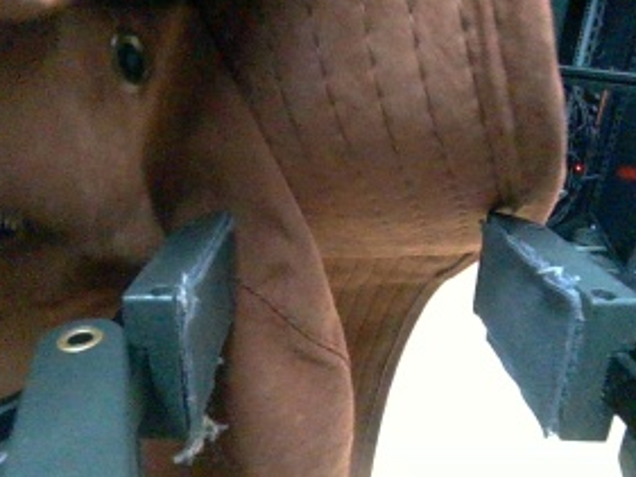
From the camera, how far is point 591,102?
188.1 cm

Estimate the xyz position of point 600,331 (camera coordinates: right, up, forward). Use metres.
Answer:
(0.041, -0.013, 0.072)

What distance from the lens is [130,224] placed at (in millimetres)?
100

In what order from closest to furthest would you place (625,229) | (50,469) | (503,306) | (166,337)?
1. (50,469)
2. (166,337)
3. (503,306)
4. (625,229)

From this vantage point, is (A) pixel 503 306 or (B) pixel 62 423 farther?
(A) pixel 503 306

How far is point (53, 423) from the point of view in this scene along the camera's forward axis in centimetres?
5.6

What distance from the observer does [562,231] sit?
1987mm

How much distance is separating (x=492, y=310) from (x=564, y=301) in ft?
0.08

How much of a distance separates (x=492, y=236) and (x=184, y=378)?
6.4 cm

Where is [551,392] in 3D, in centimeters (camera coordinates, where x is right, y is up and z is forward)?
(3.7, -2.4, 7.9)

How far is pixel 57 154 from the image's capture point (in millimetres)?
83

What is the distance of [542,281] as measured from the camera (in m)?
0.08

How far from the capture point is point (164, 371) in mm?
77

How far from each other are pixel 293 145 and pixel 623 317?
7.7 cm

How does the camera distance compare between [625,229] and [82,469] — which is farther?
[625,229]

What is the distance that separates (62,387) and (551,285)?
72 mm

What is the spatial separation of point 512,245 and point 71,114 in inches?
3.53

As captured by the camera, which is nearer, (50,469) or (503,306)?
(50,469)

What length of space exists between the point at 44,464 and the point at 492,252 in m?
0.08

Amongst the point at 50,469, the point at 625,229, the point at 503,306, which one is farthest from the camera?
the point at 625,229

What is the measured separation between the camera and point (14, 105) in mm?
90

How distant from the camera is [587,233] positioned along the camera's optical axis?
2.00 meters

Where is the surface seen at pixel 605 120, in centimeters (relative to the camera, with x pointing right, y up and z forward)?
(108.9, 44.6, 186.8)
